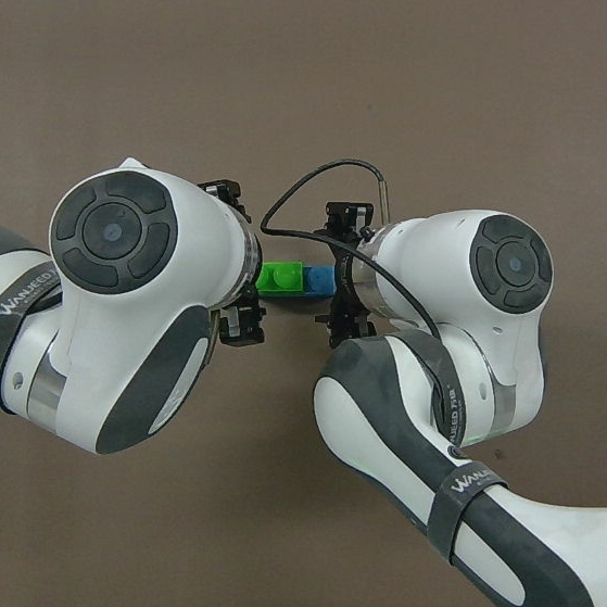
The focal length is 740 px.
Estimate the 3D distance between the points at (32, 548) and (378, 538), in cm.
37.9
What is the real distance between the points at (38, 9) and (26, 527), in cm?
59.7
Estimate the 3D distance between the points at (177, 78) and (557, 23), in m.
0.46
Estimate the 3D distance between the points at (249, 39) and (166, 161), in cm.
17.6
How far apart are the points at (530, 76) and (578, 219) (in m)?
0.18
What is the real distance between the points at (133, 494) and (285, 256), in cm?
31.5
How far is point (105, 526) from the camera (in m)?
0.82
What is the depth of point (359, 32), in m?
0.89
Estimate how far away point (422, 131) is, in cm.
88.0
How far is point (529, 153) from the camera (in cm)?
87.7
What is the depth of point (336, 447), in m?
0.53
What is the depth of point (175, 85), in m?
0.89
